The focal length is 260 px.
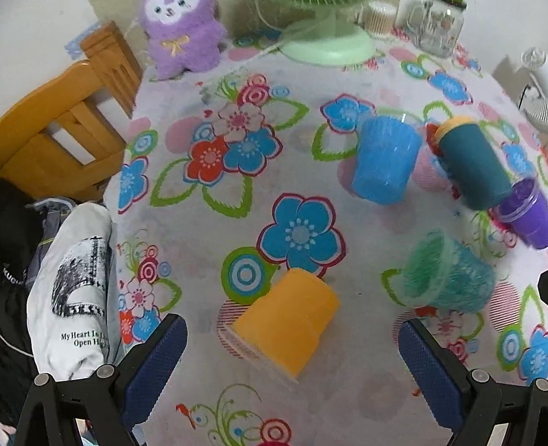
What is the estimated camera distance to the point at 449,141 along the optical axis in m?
0.24

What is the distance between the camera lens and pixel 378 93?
1.070 feet

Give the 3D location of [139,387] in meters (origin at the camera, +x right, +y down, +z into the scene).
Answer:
(-0.045, 0.052, 0.064)

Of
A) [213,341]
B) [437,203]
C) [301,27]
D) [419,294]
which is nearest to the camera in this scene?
[419,294]

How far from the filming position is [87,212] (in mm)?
479

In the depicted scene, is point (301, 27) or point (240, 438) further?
point (301, 27)

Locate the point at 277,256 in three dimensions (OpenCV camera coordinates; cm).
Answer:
(0.3, 3.2, 25.2)

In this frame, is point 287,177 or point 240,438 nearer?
point 240,438

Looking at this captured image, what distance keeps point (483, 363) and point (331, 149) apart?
0.987 feet

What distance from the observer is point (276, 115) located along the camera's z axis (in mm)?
323

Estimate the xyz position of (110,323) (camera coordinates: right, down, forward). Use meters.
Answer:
(-0.285, 0.165, 0.362)

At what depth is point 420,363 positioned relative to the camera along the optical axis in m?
0.08

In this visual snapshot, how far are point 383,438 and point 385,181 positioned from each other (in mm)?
247

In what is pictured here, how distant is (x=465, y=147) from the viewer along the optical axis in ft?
0.74

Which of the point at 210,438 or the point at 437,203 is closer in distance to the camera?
the point at 210,438

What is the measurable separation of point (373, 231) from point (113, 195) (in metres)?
0.54

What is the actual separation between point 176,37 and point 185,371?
0.45 metres

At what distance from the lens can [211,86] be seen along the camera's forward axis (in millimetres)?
366

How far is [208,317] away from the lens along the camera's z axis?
23.7cm

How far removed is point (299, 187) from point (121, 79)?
0.43 metres

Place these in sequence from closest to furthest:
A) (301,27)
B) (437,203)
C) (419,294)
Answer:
1. (419,294)
2. (437,203)
3. (301,27)

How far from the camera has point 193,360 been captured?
8.71 inches

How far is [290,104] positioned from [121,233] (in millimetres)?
273
